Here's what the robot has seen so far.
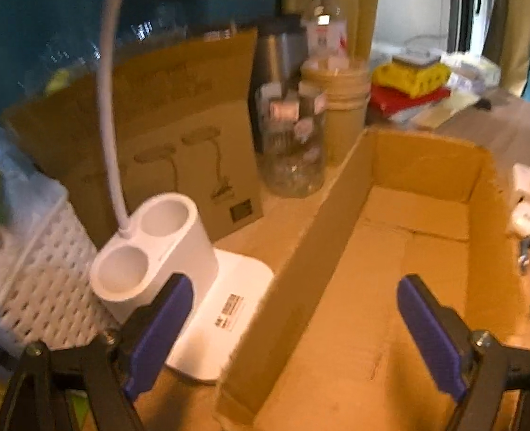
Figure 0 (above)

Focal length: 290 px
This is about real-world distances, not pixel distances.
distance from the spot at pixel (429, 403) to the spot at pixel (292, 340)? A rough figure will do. My estimate is 100mm.
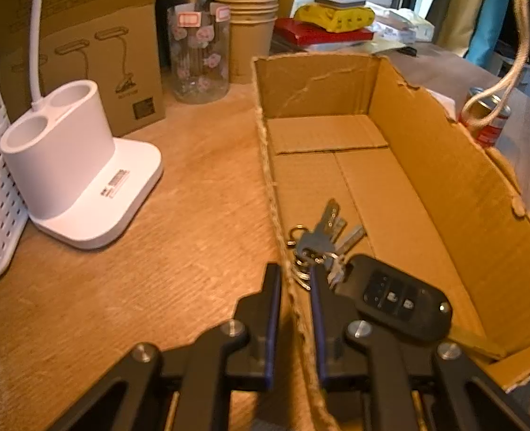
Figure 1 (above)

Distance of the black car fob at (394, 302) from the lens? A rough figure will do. About 126mm from the camera.
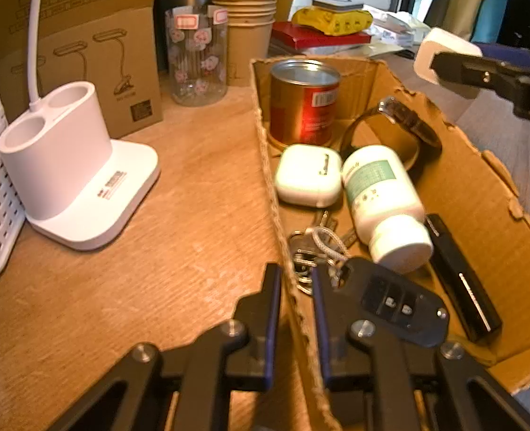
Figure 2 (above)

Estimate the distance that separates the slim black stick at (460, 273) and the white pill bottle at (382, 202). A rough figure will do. Estimated: 64mm.
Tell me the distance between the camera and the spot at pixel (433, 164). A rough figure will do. It's roughly 175mm from the lens.
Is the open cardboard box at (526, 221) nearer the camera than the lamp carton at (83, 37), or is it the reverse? It's the open cardboard box.
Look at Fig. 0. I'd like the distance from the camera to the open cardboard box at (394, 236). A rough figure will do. Maybe 231mm.
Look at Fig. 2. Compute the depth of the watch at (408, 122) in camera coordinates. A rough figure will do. About 164mm from the camera.
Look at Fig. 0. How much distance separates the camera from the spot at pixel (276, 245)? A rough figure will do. Close to 250mm.
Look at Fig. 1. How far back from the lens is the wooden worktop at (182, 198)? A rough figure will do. Roughly 199mm from the viewpoint.
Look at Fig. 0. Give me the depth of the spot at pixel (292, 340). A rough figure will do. I'd say 169mm.
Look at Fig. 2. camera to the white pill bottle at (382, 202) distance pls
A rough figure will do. Its depth is about 147mm.
